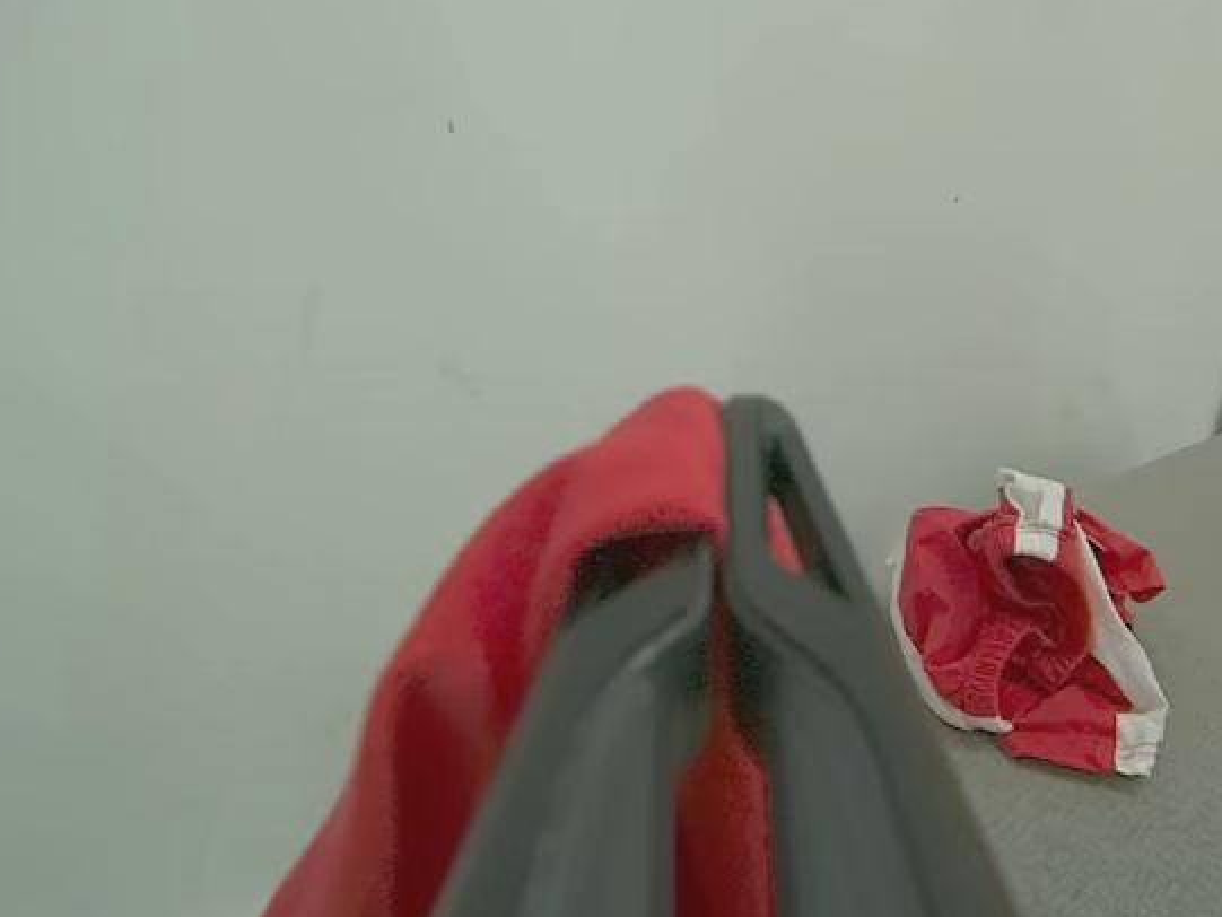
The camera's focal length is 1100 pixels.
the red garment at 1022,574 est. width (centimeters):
12.2
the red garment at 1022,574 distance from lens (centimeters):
58.0
